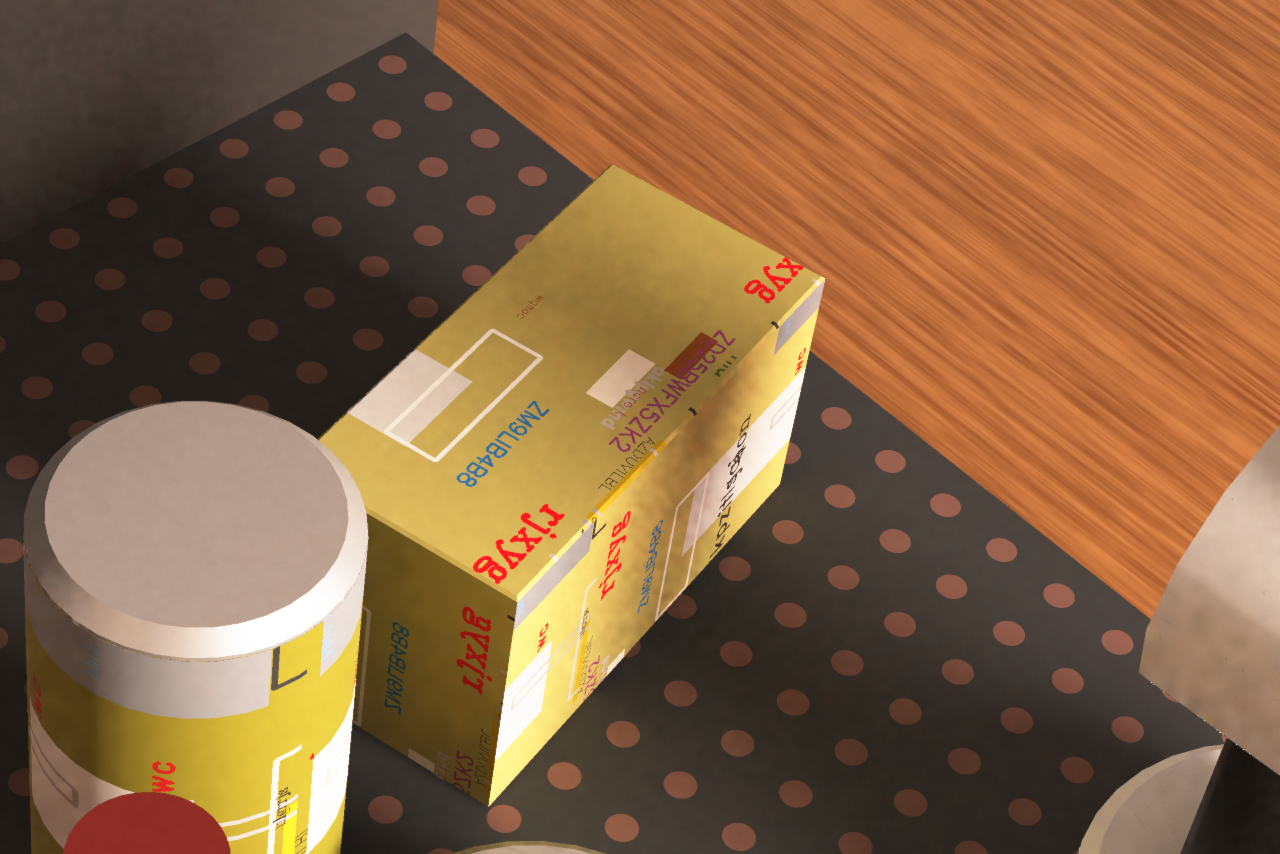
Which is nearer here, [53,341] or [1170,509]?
[53,341]

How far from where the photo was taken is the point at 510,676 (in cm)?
71.7

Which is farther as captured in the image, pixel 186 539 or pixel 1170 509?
pixel 1170 509

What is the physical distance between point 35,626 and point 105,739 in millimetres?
26

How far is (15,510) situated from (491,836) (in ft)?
0.475

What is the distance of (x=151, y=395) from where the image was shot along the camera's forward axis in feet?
2.703

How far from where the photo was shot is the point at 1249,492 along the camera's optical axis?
0.627 meters

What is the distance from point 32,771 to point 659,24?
4.697ft

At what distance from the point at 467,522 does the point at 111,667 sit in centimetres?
10.8

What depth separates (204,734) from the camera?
63.7 centimetres

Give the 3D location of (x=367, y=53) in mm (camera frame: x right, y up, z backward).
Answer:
(-75, 103, -921)

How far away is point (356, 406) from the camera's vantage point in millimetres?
729

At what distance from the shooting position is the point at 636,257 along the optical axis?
30.37 inches

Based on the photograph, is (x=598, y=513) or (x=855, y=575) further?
(x=855, y=575)

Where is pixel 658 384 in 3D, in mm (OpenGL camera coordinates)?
(4, 10, -744)

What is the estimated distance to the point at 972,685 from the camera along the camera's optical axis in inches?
31.16

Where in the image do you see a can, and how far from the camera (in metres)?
(194, 624), 0.620 metres

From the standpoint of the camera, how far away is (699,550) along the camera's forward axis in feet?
2.608
